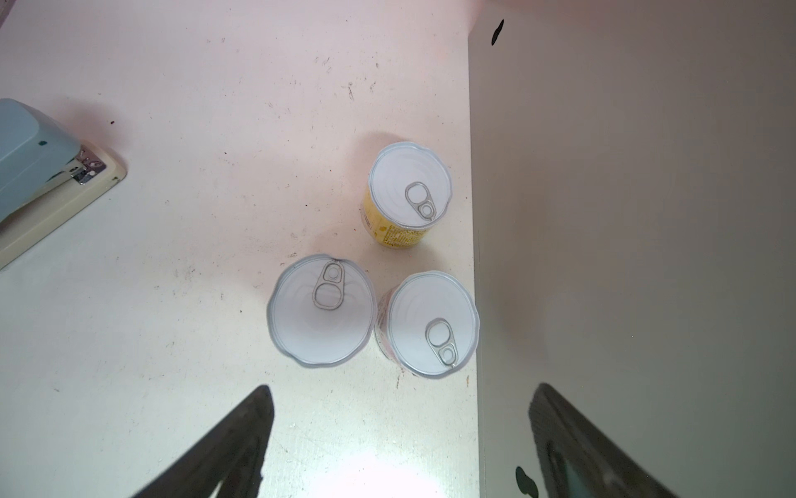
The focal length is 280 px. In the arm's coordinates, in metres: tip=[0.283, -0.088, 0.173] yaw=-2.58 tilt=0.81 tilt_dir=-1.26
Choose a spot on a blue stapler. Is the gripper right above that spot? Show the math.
Blue stapler: at (70, 170)
Going straight down, the gripper lands at: (351, 365)
Error right in the picture ≈ -0.223 m
Error up in the picture ≈ 0.136 m
Picture right, in the arm's axes = (cos(yaw), sin(yaw)) = (cos(-2.58), sin(-2.58)) = (-0.846, -0.533)
Picture up, in the arm's axes = (-sin(yaw), cos(yaw)) = (0.533, -0.846)
Move = error right · picture right + error up · picture up = -0.223 · (-0.846, -0.533) + 0.136 · (0.533, -0.846) = (0.261, 0.004) m
Goal = tip + move = (0.283, -0.088) + (0.261, 0.004) = (0.544, -0.084) m
Length of the move = √(0.261² + 0.004²) = 0.261 m
Lined up (within 0.02 m)? 0.261 ≥ 0.02, so no
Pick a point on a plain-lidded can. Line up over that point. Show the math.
Plain-lidded can: at (410, 184)
Going straight down, the gripper lands at: (351, 365)
Error right in the picture ≈ 0.037 m
Error up in the picture ≈ 0.137 m
Picture right, in the arm's axes = (cos(yaw), sin(yaw)) = (cos(-2.58), sin(-2.58)) = (-0.846, -0.533)
Picture up, in the arm's axes = (-sin(yaw), cos(yaw)) = (0.533, -0.846)
Move = error right · picture right + error up · picture up = 0.037 · (-0.846, -0.533) + 0.137 · (0.533, -0.846) = (0.042, -0.136) m
Goal = tip + move = (0.283, -0.088) + (0.042, -0.136) = (0.325, -0.224) m
Length of the move = √(0.042² + (-0.136)²) = 0.142 m
Lined up before moving (within 0.02 m)? 0.142 ≥ 0.02, so no
